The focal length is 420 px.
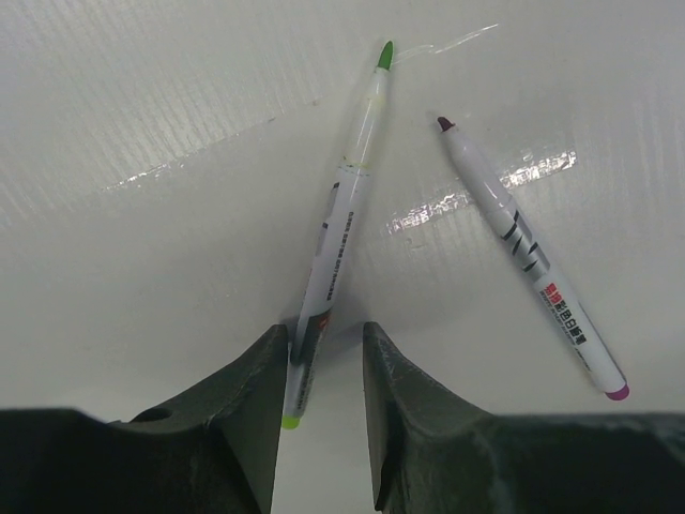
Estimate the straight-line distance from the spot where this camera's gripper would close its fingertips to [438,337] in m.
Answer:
0.042

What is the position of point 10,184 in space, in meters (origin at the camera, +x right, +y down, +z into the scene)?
(-0.101, -0.023, 0.124)

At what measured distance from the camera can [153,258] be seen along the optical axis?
13.5 cm

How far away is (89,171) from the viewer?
0.405 feet

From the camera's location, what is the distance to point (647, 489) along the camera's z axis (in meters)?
0.032

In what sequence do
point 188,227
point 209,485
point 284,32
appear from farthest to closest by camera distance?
1. point 188,227
2. point 284,32
3. point 209,485

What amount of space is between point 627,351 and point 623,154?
0.080 meters

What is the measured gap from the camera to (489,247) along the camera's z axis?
0.140 m

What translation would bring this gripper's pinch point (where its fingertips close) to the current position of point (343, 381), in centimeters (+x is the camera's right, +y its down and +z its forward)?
(0.6, 2.2, 1.2)

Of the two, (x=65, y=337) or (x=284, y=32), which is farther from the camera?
(x=65, y=337)

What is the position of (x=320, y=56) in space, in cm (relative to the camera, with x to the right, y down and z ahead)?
(-0.8, -5.6, 11.4)

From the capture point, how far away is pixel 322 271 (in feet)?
0.447

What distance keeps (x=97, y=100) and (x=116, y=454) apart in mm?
109

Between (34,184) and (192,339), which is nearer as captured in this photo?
(34,184)

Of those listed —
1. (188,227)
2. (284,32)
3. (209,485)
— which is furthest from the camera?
(188,227)

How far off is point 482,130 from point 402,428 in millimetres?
94

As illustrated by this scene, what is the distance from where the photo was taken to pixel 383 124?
0.402ft

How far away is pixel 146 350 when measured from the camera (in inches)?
5.89

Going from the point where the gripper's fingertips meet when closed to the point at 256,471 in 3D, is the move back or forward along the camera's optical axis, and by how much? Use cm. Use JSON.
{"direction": "back", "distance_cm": 5.3}

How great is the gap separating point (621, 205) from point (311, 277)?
0.105m

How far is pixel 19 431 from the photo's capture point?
0.033 metres

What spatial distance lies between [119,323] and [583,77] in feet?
0.553

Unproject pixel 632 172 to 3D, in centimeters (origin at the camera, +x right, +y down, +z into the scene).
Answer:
(9.1, -2.8, 13.3)

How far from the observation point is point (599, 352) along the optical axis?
15.3cm

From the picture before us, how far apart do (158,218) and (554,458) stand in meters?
0.127

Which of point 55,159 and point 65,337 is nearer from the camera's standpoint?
point 55,159

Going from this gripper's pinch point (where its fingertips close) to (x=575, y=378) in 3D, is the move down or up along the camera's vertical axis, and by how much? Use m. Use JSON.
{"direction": "down", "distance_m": 0.023}
